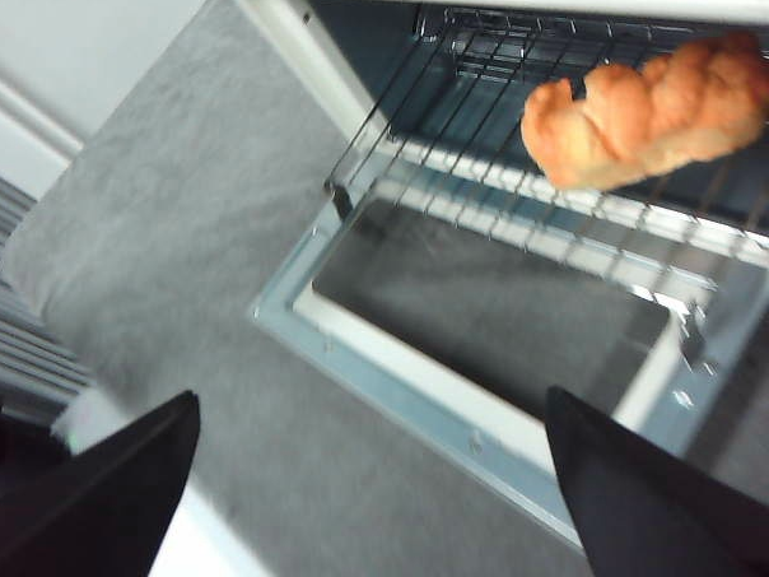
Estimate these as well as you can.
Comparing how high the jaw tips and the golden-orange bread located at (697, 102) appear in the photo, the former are lower.
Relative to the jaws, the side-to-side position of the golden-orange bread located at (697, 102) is 0.14m right.
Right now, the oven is 0.29m from the gripper tips.
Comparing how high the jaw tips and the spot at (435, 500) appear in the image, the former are higher.
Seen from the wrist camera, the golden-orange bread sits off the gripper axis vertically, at 0.05m up.
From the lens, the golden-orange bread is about 0.25m away.
